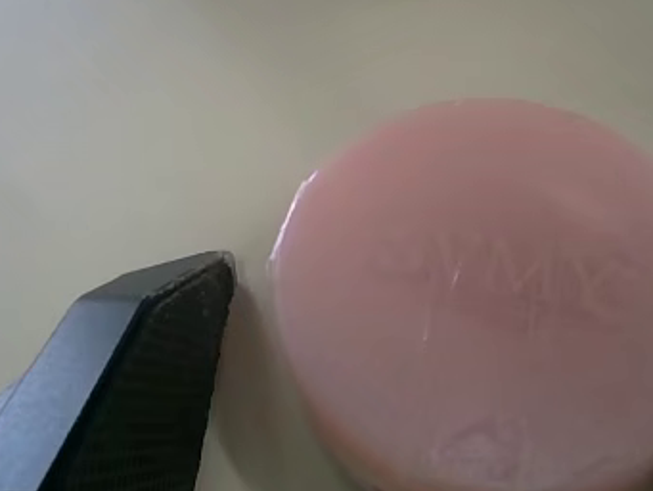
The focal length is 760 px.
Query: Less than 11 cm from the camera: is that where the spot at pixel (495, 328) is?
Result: yes
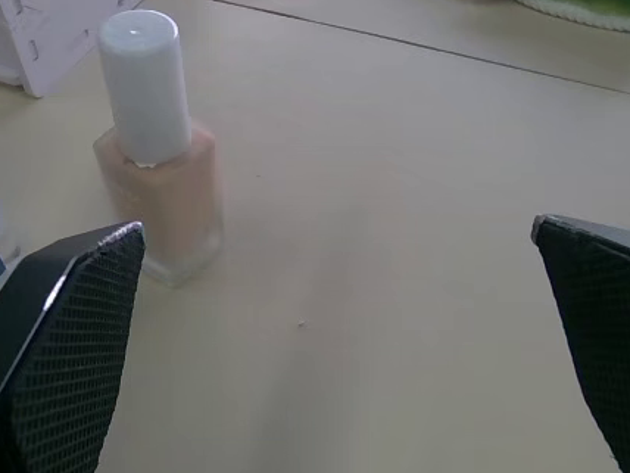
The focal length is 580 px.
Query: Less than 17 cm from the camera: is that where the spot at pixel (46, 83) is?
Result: no
